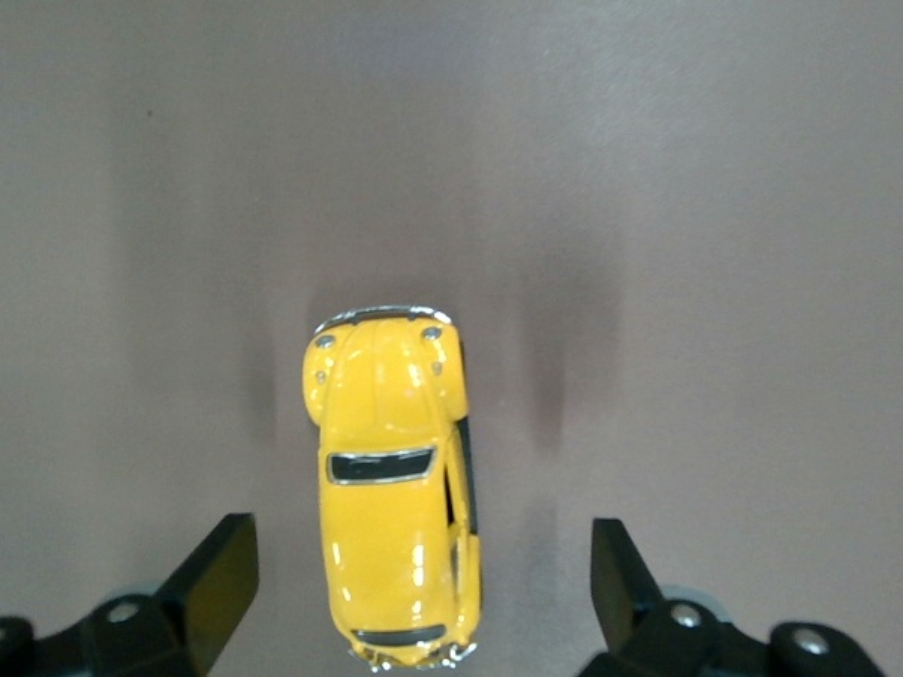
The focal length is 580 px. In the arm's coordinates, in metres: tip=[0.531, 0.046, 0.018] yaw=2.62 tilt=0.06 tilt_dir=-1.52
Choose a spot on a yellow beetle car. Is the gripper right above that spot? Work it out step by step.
Yellow beetle car: pixel (393, 492)
Where the gripper would land: (429, 530)
Error right in the picture: about -0.008 m
Error up in the picture: about 0.016 m
Picture right, in the arm's axes = (cos(yaw), sin(yaw)) = (cos(2.62), sin(2.62)) = (-0.867, 0.498)
Picture up, in the arm's axes = (-sin(yaw), cos(yaw)) = (-0.498, -0.867)
Move = error right * picture right + error up * picture up = -0.008 * (-0.867, 0.498) + 0.016 * (-0.498, -0.867) = (-0.001, -0.018) m
New position = tip + move = (0.531, 0.046) + (-0.001, -0.018) = (0.530, 0.028) m
Length of the move = sqrt((-0.001)^2 + (-0.018)^2) = 0.018 m
Lined up (within 0.02 m)? 0.018 < 0.02, so yes
